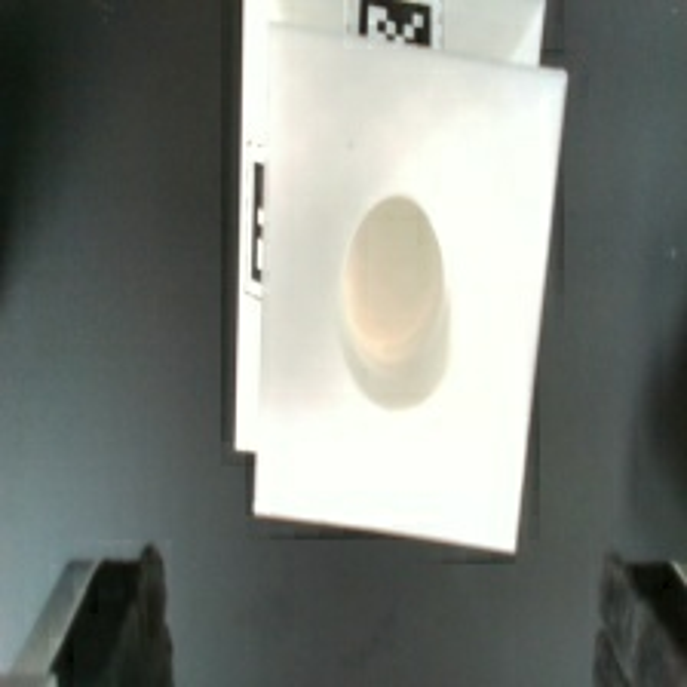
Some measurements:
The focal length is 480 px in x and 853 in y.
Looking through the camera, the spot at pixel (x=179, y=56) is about 5.9 in away.
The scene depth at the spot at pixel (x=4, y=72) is 5.9 in.
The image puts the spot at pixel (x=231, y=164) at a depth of 6.1 in.
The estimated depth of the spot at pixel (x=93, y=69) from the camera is 5.9 in.
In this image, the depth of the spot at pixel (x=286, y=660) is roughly 7.0 in.
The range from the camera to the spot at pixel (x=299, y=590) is 6.9 in.
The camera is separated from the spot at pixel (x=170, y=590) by 6.9 in.
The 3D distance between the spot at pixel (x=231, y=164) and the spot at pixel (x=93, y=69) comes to 1.7 in.
